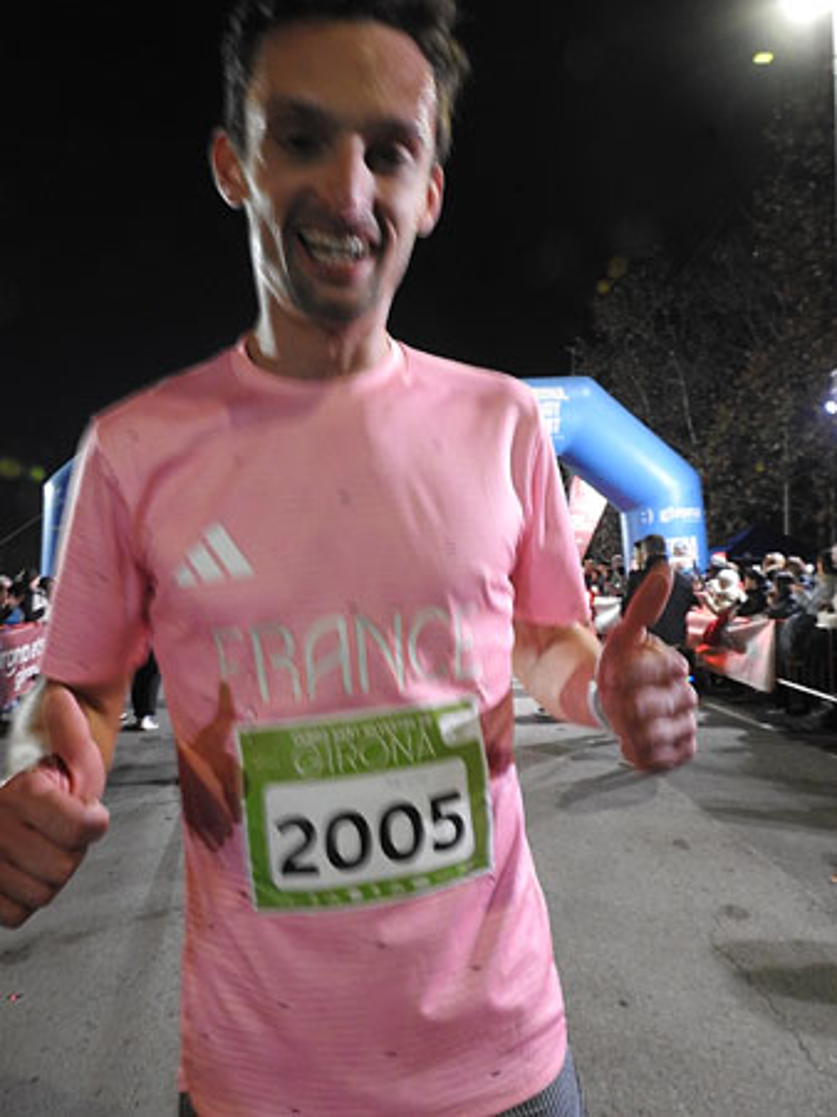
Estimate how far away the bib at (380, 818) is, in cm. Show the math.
Opposite edges: (242, 810), (491, 810)
Real span ≈ 21.5 cm
Span in pixels = 491 - 242 = 249 px
Focal length ≈ 770 px
Depth = focal length × real span / span in pixels = 770 × 21.5 / 249 = 66.5 cm
